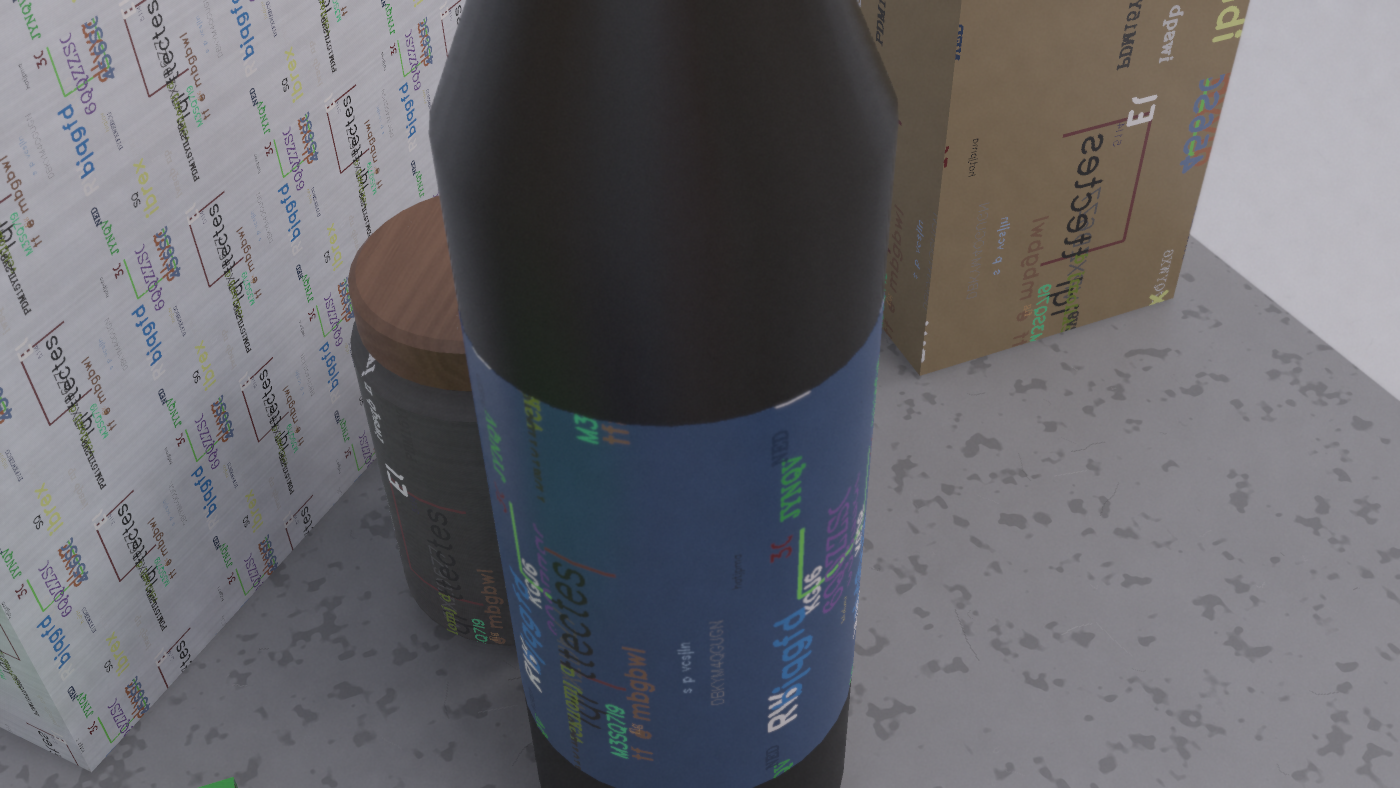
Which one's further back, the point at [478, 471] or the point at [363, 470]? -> the point at [363, 470]
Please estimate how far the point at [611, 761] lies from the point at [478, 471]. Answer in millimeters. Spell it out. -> seventy-five millimetres
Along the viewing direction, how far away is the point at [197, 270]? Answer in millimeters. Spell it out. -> three hundred forty-five millimetres
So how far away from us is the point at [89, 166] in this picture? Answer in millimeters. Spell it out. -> three hundred five millimetres
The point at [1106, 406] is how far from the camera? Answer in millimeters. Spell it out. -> four hundred fifty-three millimetres
